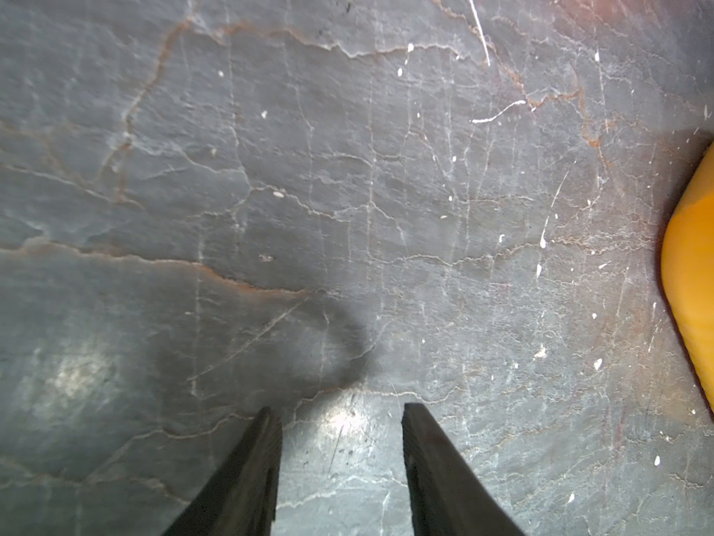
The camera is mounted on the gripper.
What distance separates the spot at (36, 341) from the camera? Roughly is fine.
7 cm

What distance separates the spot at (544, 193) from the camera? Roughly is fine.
15 cm

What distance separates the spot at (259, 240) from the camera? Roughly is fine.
9 cm

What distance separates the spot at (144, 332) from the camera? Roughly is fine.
8 cm

